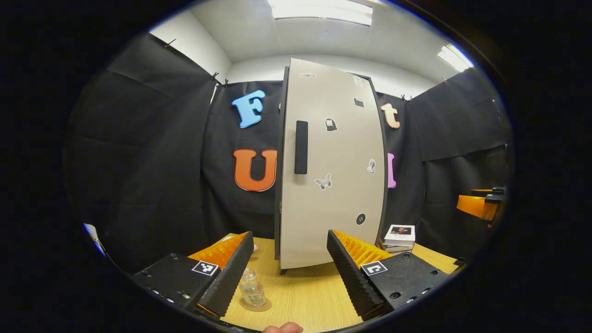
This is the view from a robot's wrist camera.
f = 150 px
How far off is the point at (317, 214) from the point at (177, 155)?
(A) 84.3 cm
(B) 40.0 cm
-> A
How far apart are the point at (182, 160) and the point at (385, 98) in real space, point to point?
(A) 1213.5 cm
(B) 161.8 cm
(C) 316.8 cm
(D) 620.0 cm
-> B
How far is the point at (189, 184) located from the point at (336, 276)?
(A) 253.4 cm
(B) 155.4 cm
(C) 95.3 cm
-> C
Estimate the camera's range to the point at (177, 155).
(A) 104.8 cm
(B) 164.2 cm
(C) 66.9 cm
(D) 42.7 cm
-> C
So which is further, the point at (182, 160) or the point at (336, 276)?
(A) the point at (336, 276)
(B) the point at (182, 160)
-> B
